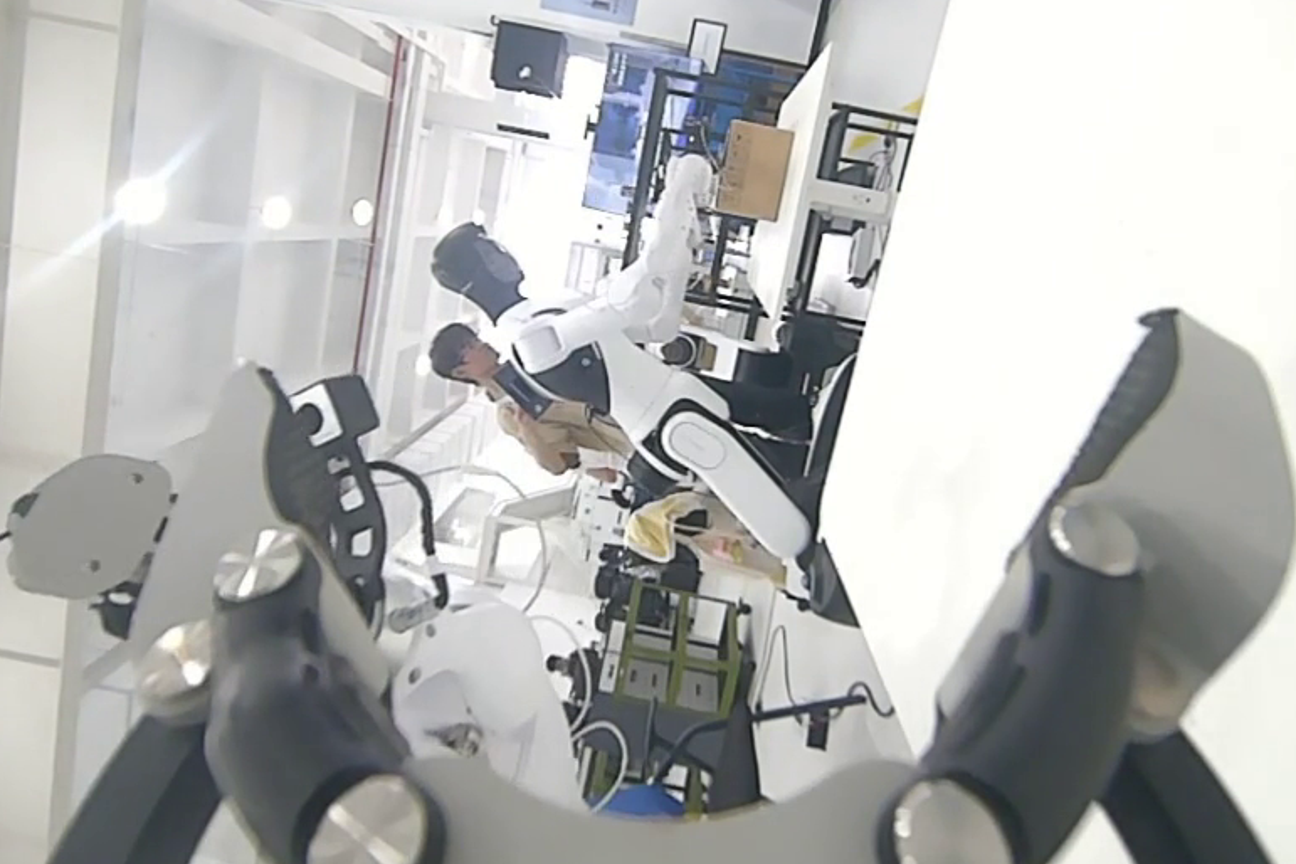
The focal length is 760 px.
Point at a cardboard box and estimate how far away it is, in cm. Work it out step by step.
Location: (753, 167)
Edge pixels: (745, 217), (763, 125)
Apparent size = sqrt((763 - 745)**2 + (217 - 125)**2) = 94 px
Real size ~ 23.1 cm
Depth = focal length * real size / apparent size = 760 * 23.1 / 94 = 186.8 cm
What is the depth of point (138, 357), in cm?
368.1
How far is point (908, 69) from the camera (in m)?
3.207
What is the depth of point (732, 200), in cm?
192.9
